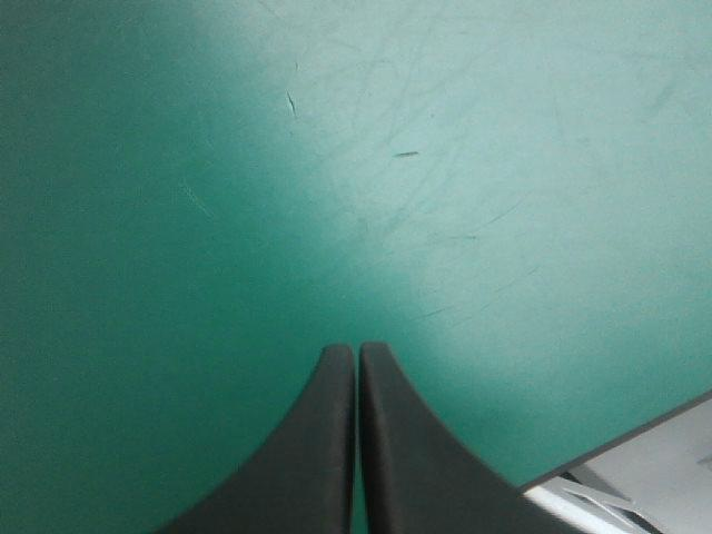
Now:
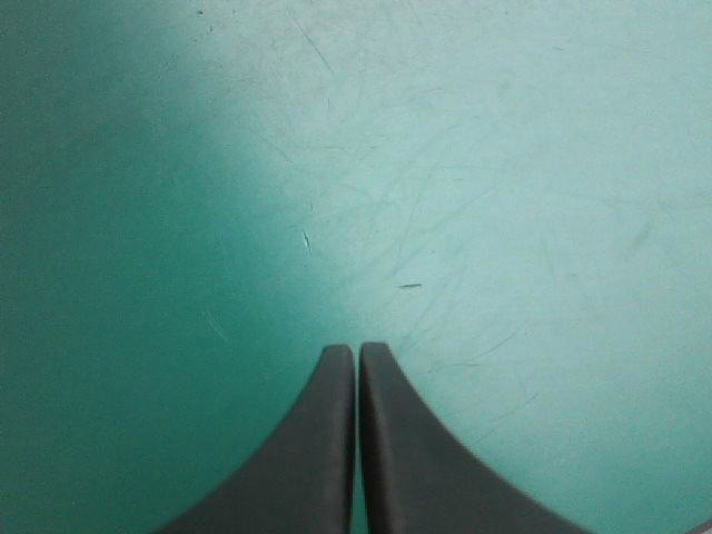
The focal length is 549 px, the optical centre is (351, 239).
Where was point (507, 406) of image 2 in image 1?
[507, 279]
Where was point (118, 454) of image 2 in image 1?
[99, 330]
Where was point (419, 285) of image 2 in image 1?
[417, 153]
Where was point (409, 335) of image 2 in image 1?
[405, 207]
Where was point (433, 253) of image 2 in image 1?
[432, 117]
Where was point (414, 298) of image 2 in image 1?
[410, 167]
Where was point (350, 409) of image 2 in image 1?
on the gripper
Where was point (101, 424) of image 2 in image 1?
[79, 300]
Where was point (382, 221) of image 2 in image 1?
[376, 82]
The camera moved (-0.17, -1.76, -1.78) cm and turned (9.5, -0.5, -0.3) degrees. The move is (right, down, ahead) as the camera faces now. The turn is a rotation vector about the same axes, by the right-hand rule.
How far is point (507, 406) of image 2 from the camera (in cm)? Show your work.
Match in image 1: (507, 279)
Lens distortion: small
Corrected for the turn = (507, 279) rotated by (-9.5, 0.5, 0.3) degrees = (516, 374)
Disparity in y = 374 − 406 = -32 px
Pixels from centre = 374 − 239 = 135 px
Depth = (focal length × move down − pixels from centre × move ahead) ÷ disparity = (549 × (-1.76) − 135 × (-1.78)) ÷ (-32) = (-966.24 − (-240.3)) ÷ (-32) = -725.94 ÷ (-32) = 22.7 cm
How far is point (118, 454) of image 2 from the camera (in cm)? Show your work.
Match in image 1: (99, 330)
Lens distortion: small
Corrected for the turn = (99, 330) rotated by (-9.5, 0.5, 0.3) degrees = (93, 425)
Disparity in y = 425 − 454 = -29 px
Pixels from centre = 425 − 239 = 186 px
Depth = (focal length × move down − pixels from centre × move ahead) ÷ disparity = (549 × (-1.76) − 186 × (-1.78)) ÷ (-29) = (-966.24 − (-331.08)) ÷ (-29) = -635.16 ÷ (-29) = 21.9 cm
